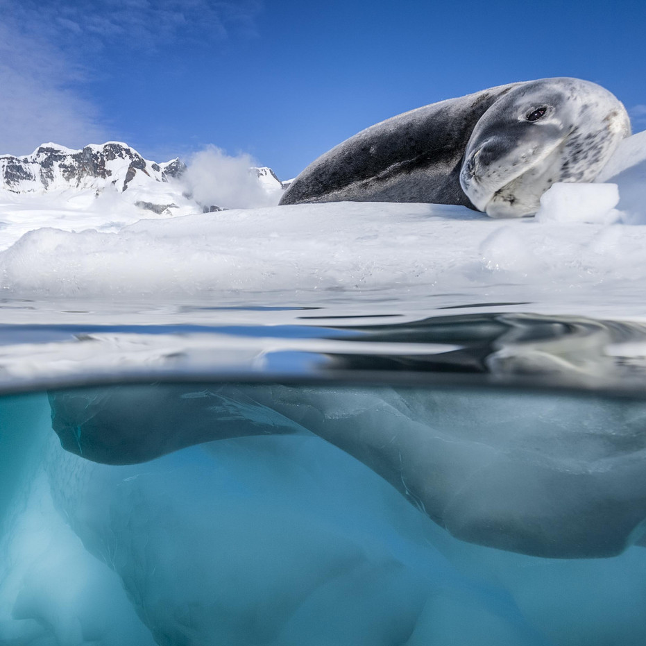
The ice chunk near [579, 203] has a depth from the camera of five feet.
